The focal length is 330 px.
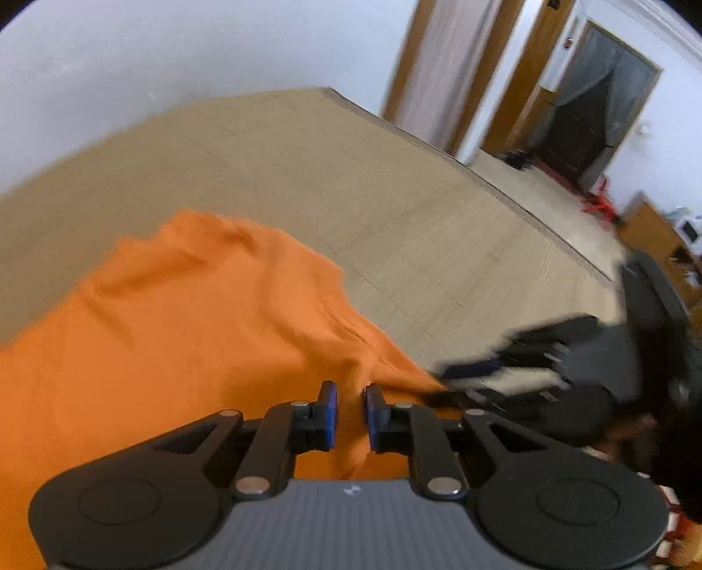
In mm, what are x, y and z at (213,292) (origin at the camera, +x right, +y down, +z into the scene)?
(-110, -11, 262)

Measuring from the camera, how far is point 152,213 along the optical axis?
306 mm

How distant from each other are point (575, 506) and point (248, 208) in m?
0.36

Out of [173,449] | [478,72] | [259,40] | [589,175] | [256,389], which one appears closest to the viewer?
[173,449]

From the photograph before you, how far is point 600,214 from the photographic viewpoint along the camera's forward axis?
7.934 feet

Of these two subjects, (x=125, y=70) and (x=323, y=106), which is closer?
(x=125, y=70)

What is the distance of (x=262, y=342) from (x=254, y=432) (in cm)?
16.0

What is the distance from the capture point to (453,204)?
16.54 inches

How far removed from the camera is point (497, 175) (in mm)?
2104

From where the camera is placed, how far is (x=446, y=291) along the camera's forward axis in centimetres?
31.9

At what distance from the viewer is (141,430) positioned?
0.18m

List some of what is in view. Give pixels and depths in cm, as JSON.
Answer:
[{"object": "orange T-shirt", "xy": [176, 329], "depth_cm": 23.5}, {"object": "woven mat", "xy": [351, 176], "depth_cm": 40.8}]

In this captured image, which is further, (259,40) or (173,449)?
(259,40)

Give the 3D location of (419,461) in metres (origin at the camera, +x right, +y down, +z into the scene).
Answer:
(0.017, 0.035, 0.067)

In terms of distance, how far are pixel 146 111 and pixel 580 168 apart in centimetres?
335.3

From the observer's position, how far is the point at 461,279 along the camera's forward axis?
33.4cm

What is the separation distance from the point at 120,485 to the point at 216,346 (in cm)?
19.1

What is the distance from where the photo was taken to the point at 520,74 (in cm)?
159.0
